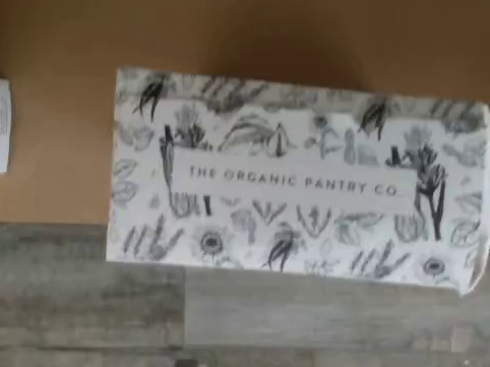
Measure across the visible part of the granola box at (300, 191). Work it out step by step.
Actual span ≈ 6.0 cm
Edge pixels: (293, 272), (310, 88)
Span in the image = sqrt((310 - 293)^2 + (272 - 88)^2) = 185 px
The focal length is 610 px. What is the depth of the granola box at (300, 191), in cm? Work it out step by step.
Depth = focal length * actual span / span in the image = 610 * 6.0 / 185 = 19.8 cm
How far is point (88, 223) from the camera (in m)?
0.390
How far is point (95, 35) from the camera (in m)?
0.384
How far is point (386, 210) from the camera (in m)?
0.191
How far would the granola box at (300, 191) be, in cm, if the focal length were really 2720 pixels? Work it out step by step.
Depth = focal length * actual span / span in the image = 2720 * 6.0 / 185 = 88.2 cm
